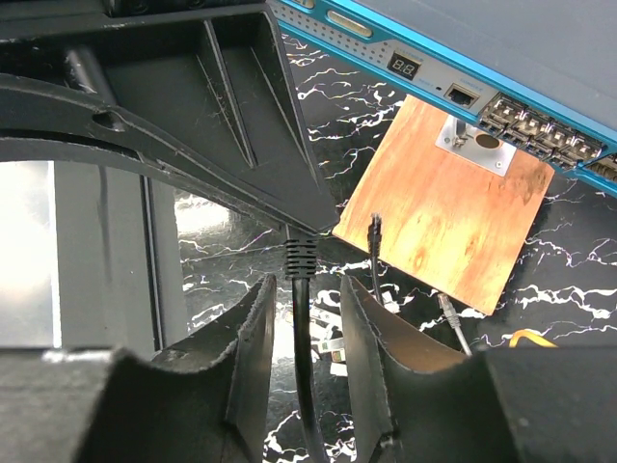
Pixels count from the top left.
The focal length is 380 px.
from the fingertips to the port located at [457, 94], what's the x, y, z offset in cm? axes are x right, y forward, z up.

(8.2, 5.7, 9.7)

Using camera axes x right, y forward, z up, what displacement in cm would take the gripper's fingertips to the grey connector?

(17.0, 32.1, -6.9)

